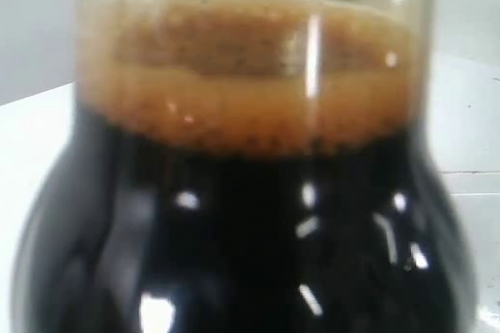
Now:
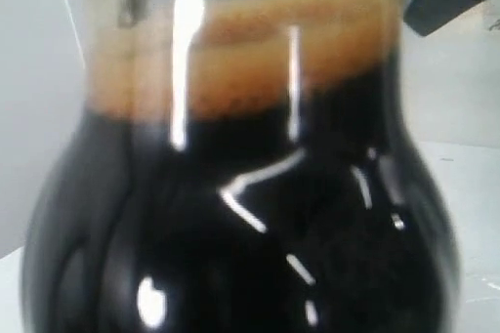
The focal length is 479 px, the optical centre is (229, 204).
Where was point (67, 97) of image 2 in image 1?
out of view
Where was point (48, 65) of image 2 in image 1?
out of view
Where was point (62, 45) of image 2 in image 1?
out of view
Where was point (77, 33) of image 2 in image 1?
out of view
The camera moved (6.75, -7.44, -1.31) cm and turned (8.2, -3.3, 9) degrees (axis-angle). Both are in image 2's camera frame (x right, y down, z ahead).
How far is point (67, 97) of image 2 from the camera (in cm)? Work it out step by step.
Match in image 1: out of view, so can't triangulate
Depth by eye ~ 101.8 cm
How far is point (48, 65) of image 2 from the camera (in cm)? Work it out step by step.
Match in image 1: out of view, so can't triangulate
Depth by eye ~ 97.0 cm
